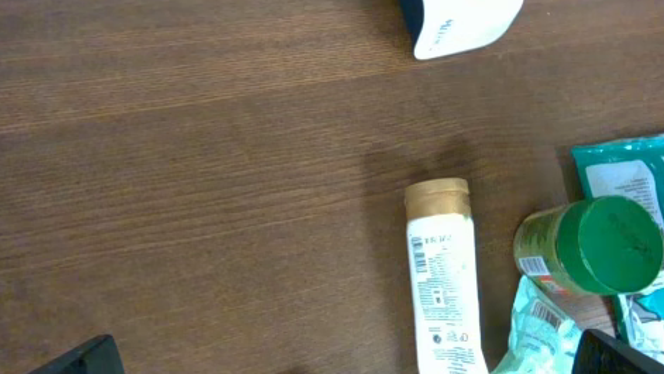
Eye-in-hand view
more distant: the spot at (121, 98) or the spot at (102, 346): The spot at (121, 98).
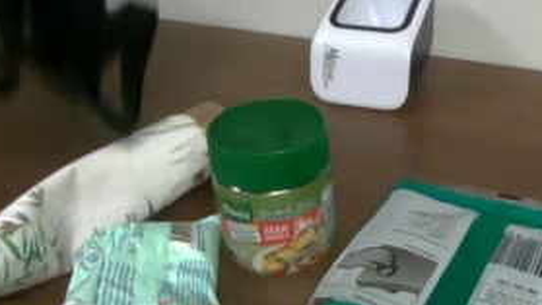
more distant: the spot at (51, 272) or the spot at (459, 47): The spot at (459, 47).
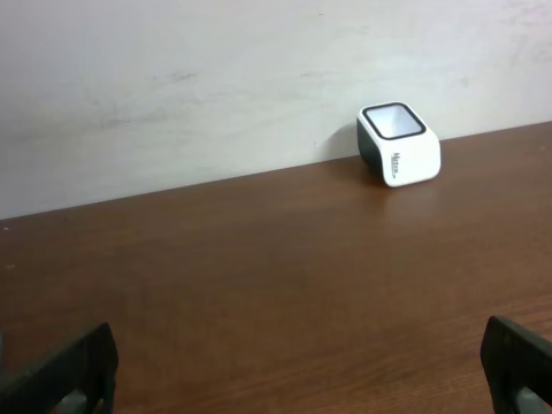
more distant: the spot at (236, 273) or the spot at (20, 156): The spot at (20, 156).
